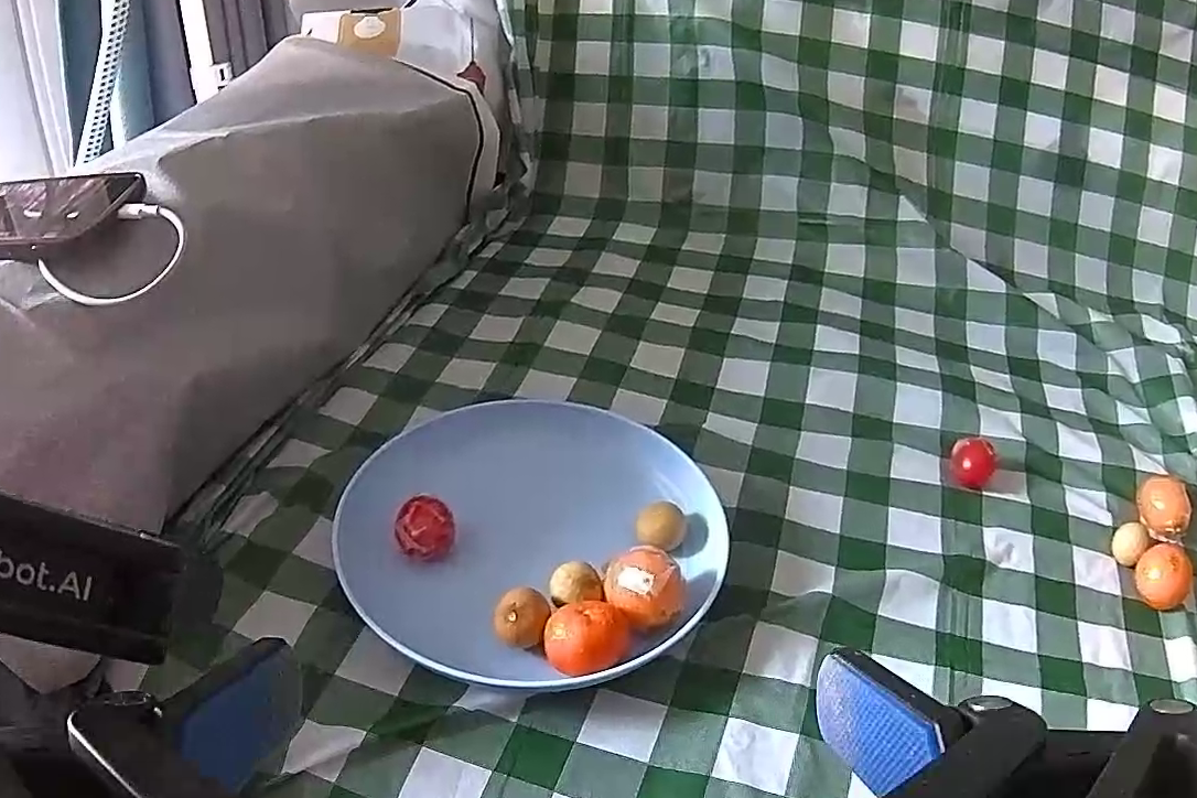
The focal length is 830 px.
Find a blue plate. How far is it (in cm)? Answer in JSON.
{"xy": [524, 459], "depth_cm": 47.0}
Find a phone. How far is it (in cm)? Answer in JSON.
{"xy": [20, 219], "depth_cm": 36.7}
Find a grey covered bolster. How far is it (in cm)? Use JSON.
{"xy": [185, 293], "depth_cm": 39.3}
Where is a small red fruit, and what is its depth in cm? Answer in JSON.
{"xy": [974, 463], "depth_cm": 45.8}
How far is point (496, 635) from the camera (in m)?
0.378
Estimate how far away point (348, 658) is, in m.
0.372
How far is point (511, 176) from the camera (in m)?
0.687
